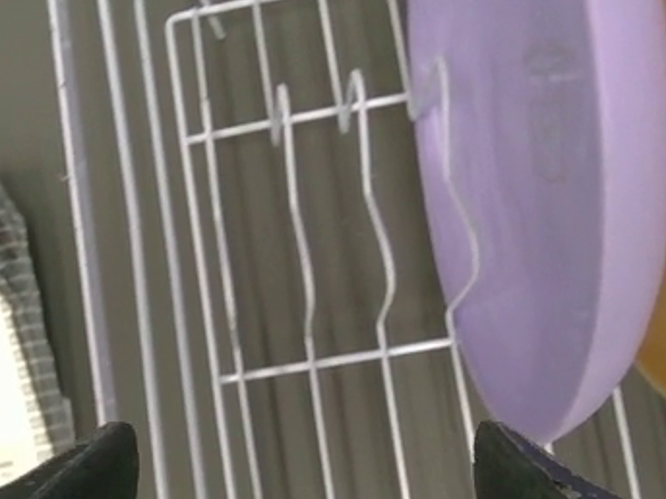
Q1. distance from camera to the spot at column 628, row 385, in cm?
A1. ~31.9 cm

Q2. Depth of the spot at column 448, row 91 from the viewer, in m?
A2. ~0.293 m

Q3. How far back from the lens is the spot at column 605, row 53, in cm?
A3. ~15.9 cm

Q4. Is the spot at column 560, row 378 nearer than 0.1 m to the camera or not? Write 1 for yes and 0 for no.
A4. 0

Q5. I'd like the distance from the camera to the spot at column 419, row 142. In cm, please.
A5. ~34.8 cm

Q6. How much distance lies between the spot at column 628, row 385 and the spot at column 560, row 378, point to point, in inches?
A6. ~5.2 in

